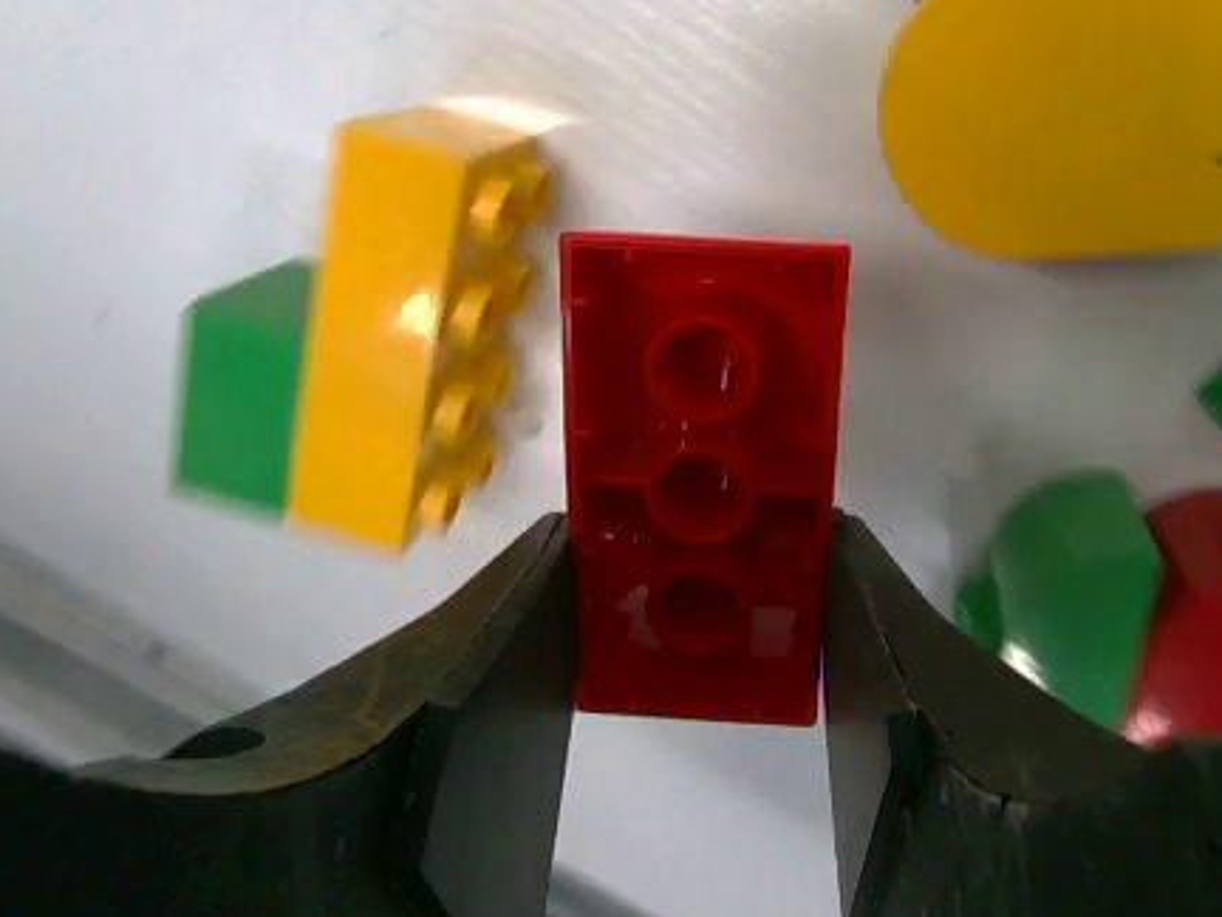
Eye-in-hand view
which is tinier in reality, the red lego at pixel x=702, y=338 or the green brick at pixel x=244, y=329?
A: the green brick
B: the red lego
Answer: A
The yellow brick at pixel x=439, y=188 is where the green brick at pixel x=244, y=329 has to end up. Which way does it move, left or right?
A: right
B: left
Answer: A
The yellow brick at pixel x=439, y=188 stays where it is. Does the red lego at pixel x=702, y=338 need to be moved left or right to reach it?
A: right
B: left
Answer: B
